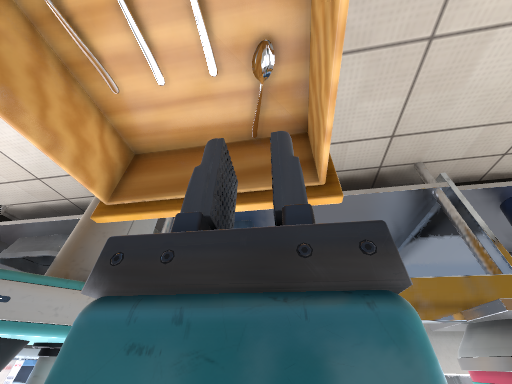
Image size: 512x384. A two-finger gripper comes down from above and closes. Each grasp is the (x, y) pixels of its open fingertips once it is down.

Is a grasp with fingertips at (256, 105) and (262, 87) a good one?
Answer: No

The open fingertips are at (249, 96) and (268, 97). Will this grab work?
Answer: Yes

